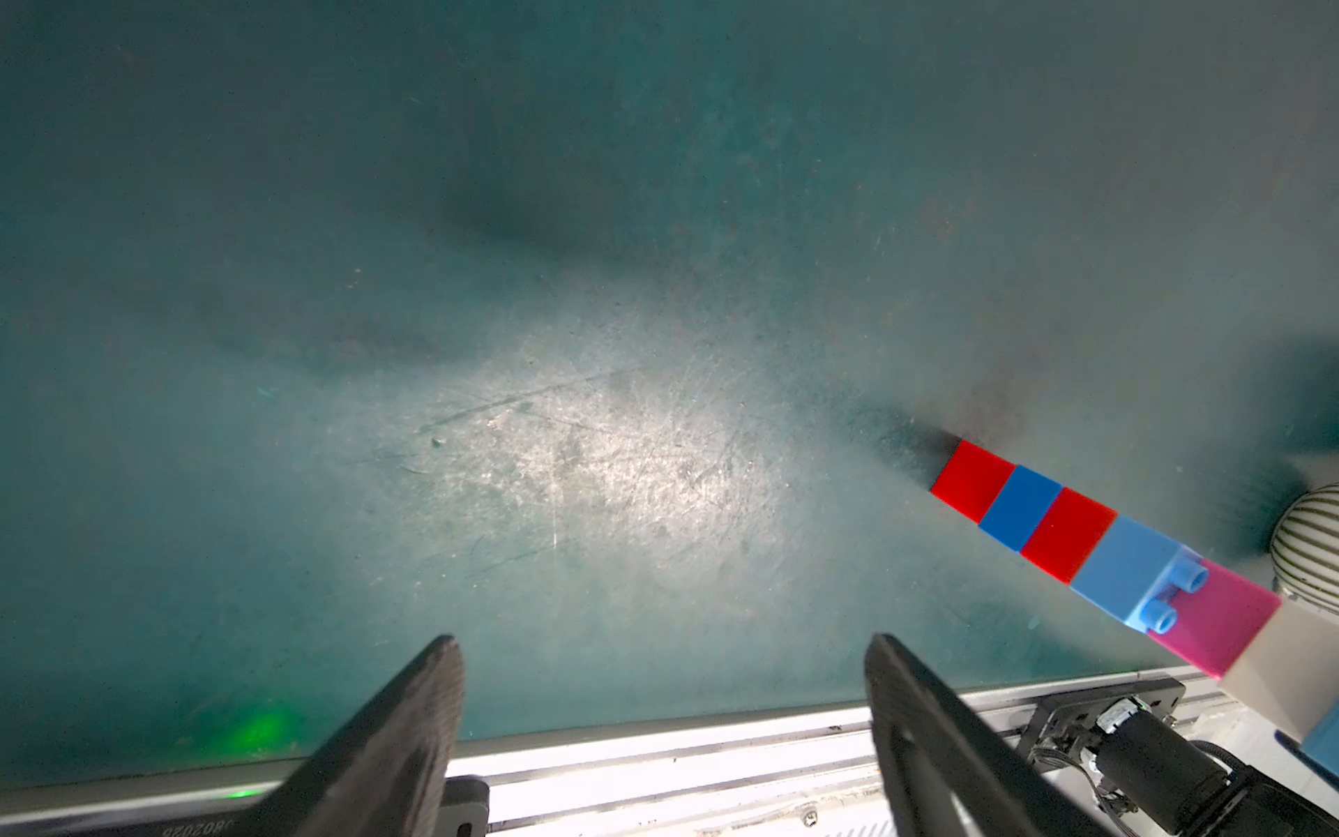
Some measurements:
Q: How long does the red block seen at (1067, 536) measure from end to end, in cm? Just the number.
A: 3.1
